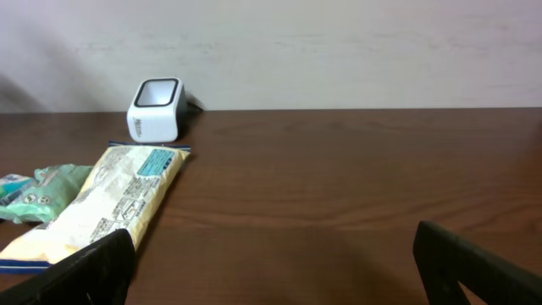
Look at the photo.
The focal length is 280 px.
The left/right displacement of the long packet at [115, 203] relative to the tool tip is 7.1 inches to the left.
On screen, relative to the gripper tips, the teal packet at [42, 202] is higher.
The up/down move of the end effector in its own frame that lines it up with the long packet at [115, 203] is 4.6 inches down.
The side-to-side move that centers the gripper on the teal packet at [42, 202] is 10.6 inches to the left.
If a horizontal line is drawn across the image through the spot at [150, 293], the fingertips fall above it.
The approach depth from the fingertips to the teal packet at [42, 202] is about 7.7 inches.
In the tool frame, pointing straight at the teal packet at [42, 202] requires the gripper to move down.
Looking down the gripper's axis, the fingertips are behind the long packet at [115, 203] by 7.5 inches.
